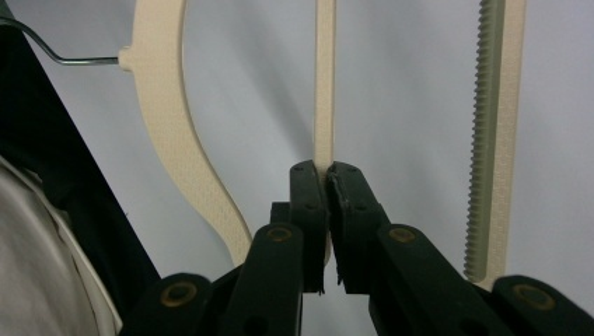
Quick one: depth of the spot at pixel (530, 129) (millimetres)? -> 177
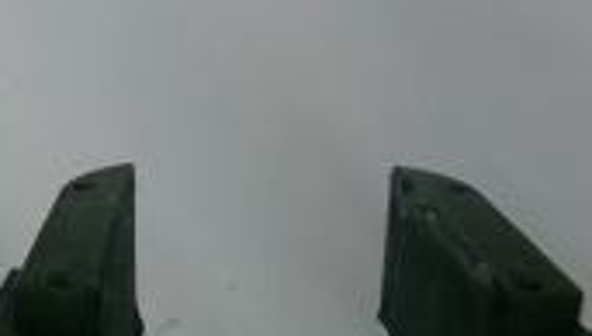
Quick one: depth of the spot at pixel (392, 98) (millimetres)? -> 189
